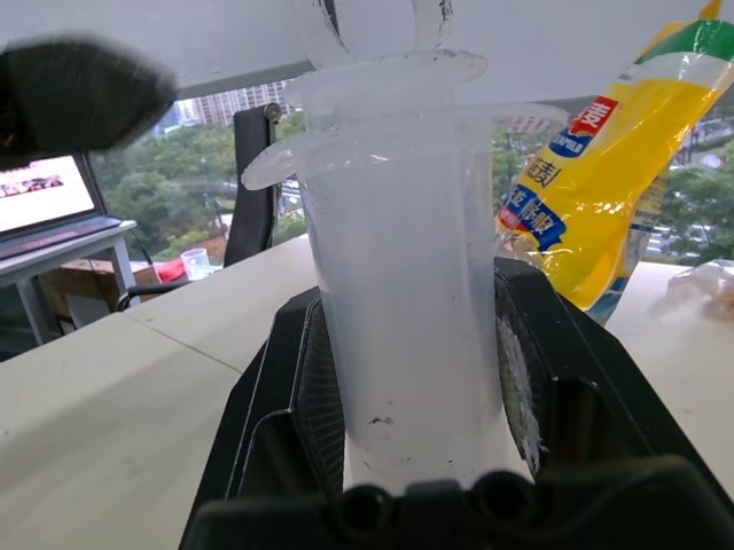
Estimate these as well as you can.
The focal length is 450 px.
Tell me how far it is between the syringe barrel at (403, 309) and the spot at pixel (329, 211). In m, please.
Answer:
Straight line: 0.021 meters.
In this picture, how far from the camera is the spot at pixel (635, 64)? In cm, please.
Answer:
Roughly 32.2 centimeters.
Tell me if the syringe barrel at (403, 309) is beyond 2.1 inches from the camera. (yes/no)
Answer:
Yes
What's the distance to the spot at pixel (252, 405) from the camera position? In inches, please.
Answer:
Maybe 2.5 inches.
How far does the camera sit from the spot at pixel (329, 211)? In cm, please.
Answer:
Around 7.6 centimeters.
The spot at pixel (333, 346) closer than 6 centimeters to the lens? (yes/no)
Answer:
No
